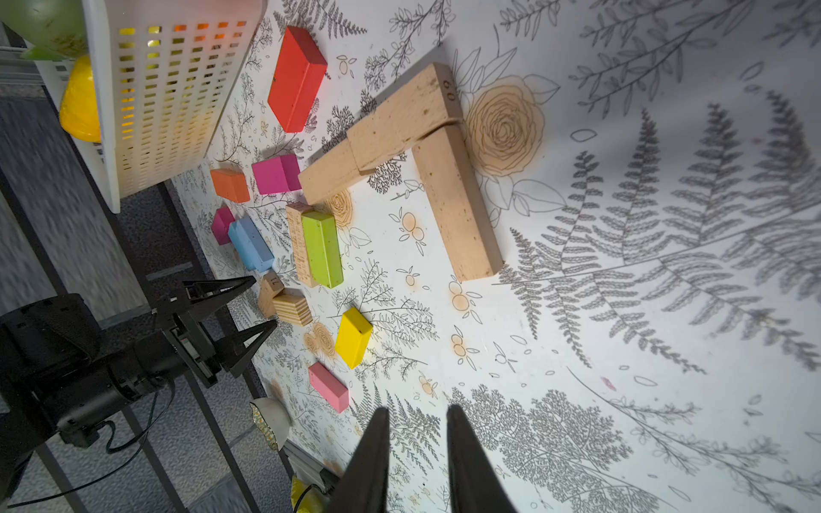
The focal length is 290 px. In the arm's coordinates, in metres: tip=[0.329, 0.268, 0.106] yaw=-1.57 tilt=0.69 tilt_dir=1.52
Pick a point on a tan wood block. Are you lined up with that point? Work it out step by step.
Tan wood block: at (440, 154)
Spot straight below the gripper: (523, 297)
Gap right in the image ≈ -0.049 m
Gap up in the image ≈ 0.069 m
Image right, in the arm's axes = (cos(yaw), sin(yaw)) = (cos(-1.57), sin(-1.57)) = (0.001, -1.000)
Image up, in the arm's axes = (-sin(yaw), cos(yaw)) = (1.000, 0.001)
Move = gap right * image right + gap up * image up = -0.049 * (0.001, -1.000) + 0.069 * (1.000, 0.001) = (0.069, 0.049) m
Goal = tip + move = (0.329, 0.268) + (0.069, 0.049) = (0.398, 0.317) m
Distance to move = sqrt(0.069^2 + 0.049^2) = 0.085 m
Lined up (within 0.02 m)? 0.085 >= 0.02, so no
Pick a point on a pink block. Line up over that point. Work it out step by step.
Pink block: at (326, 383)
Spot straight below the gripper: (523, 297)
Gap right in the image ≈ -0.204 m
Gap up in the image ≈ -0.189 m
Image right, in the arm's axes = (cos(yaw), sin(yaw)) = (cos(-1.57), sin(-1.57)) = (0.001, -1.000)
Image up, in the arm's axes = (-sin(yaw), cos(yaw)) = (1.000, 0.001)
Move = gap right * image right + gap up * image up = -0.204 * (0.001, -1.000) + (-0.189) * (1.000, 0.001) = (-0.189, 0.204) m
Goal = tip + move = (0.329, 0.268) + (-0.189, 0.204) = (0.140, 0.472) m
Distance to move = sqrt((-0.189)^2 + 0.204^2) = 0.278 m
Already lined up (within 0.02 m)? 0.278 >= 0.02, so no
